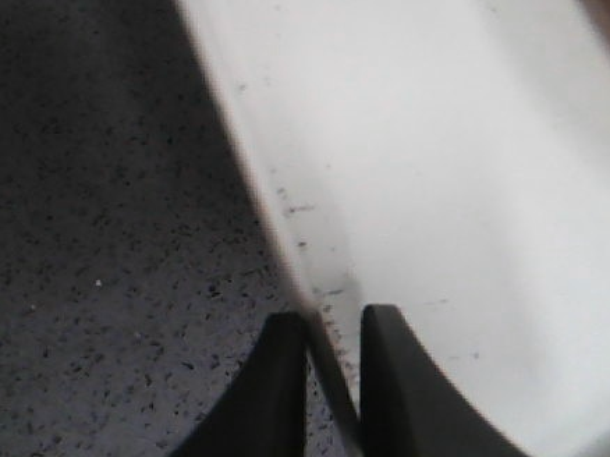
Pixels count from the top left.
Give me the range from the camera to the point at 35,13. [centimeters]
24.6
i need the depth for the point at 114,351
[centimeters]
22.9
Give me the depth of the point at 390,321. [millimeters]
109
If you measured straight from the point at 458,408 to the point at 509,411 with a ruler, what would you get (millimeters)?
68
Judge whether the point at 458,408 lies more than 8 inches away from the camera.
Nope.
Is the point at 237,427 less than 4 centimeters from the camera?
Nope.
